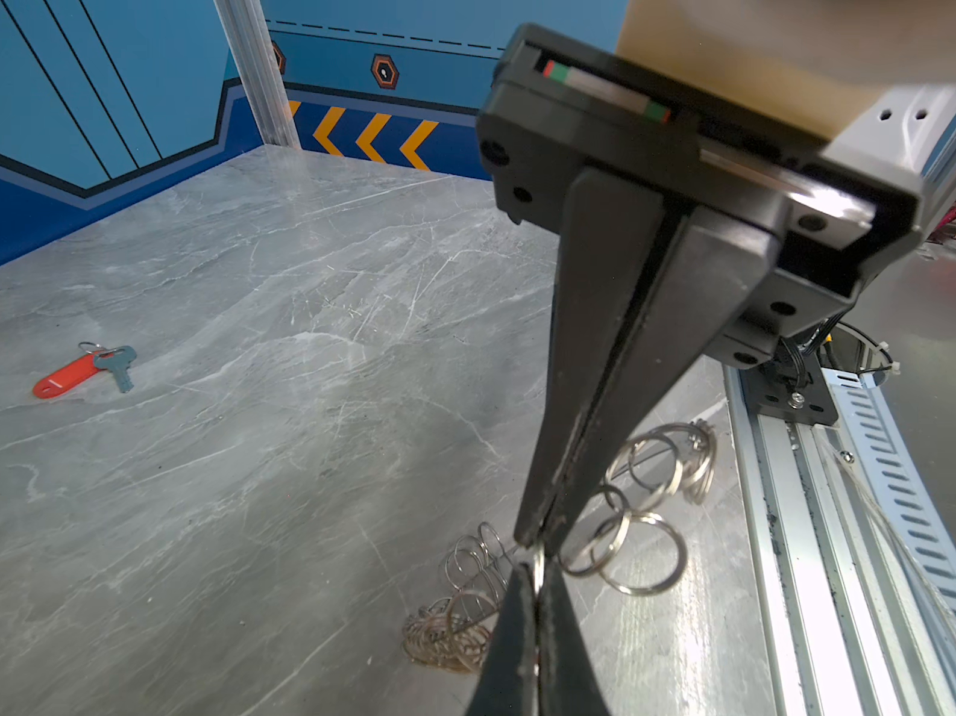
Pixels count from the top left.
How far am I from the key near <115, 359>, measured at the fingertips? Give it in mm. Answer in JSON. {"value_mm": 408}
